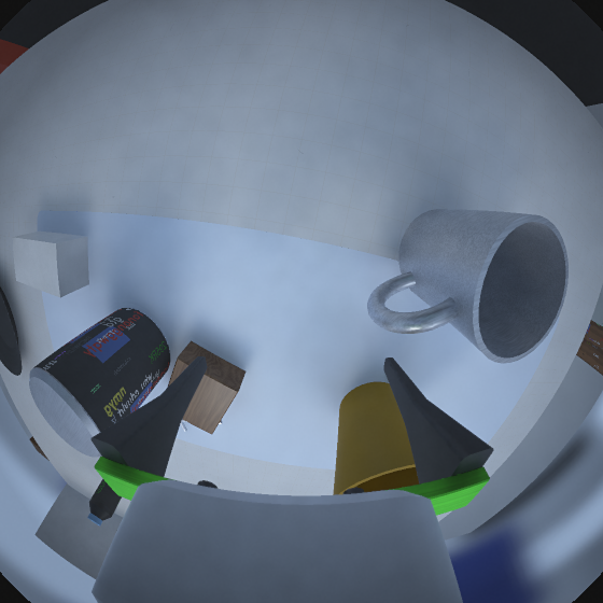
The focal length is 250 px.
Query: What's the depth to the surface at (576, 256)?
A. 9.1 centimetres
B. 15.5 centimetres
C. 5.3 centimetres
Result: B
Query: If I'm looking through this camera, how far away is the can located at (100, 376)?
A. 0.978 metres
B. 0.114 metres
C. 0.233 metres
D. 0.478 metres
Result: B
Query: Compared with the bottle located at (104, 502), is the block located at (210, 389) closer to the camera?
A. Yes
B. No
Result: A
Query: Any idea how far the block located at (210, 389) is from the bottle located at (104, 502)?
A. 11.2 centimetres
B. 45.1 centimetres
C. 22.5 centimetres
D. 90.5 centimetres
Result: B
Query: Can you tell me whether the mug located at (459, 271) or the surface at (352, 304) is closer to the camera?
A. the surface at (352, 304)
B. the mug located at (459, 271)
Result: B
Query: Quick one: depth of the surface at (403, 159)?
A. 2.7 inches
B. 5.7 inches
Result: B
